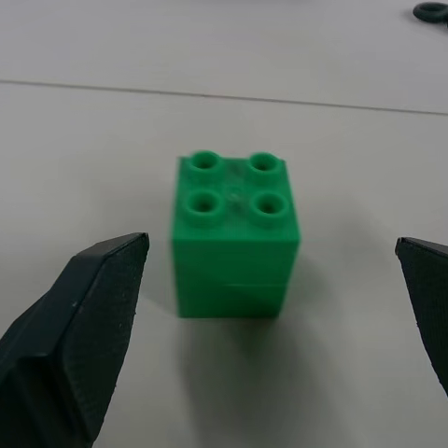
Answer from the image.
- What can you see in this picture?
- A green toy building block with four studs on top sits on a pale surface between two dark gripper fingers, with part of a dark object at the top right corner.
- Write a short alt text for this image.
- A green toy block on a pale surface, framed by two black gripper fingers.
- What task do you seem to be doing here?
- I seem to be lining up my open gripper with the block, either to pick it up or after letting it go.
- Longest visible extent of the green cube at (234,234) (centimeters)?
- 5.1 centimetres
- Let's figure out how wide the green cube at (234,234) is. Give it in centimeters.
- 3.3 centimetres
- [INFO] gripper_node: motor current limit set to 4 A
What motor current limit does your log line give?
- 4 A
